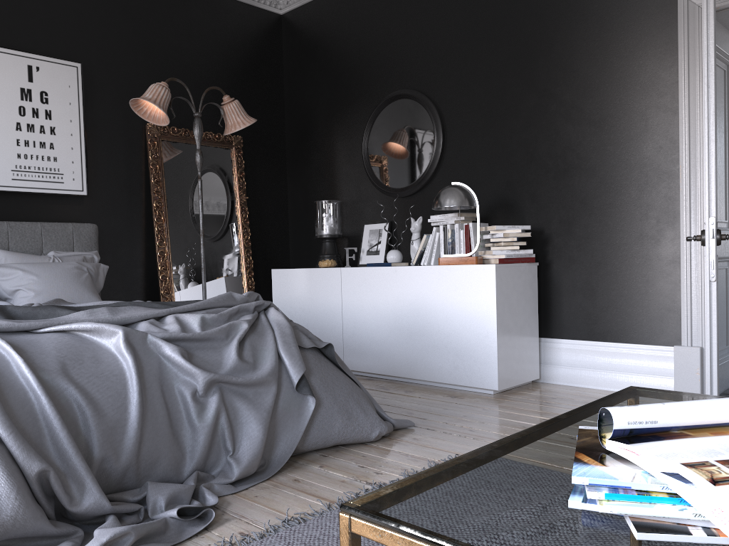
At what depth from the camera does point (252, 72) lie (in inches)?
248

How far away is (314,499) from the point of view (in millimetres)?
2469

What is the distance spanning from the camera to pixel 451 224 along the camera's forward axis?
4.80 m

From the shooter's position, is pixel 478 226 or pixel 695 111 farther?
pixel 478 226

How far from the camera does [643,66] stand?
4.07 m

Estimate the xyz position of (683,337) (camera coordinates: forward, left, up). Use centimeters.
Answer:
(396, -200, -33)

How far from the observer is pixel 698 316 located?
3.91 m

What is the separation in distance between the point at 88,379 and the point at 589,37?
150 inches

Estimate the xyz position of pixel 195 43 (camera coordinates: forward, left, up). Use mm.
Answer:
(5845, 1566, 2243)

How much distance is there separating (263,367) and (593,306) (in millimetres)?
2530

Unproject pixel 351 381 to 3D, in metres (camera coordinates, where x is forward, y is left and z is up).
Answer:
(3.32, 0.07, -0.50)

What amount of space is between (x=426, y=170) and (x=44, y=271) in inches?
118

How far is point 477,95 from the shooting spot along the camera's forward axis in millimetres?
4955

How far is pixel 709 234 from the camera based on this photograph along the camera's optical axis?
2.91 metres

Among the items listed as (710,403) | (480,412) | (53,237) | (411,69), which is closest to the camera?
(710,403)

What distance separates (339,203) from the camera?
589 centimetres

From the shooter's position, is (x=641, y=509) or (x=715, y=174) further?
(x=715, y=174)

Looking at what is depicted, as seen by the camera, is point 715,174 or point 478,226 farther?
point 478,226

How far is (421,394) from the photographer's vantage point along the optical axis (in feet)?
14.2

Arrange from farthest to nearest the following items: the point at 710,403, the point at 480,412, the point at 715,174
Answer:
the point at 480,412
the point at 715,174
the point at 710,403

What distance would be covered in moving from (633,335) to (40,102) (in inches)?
183

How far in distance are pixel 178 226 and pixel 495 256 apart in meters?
2.86

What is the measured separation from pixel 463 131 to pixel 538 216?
0.97 m
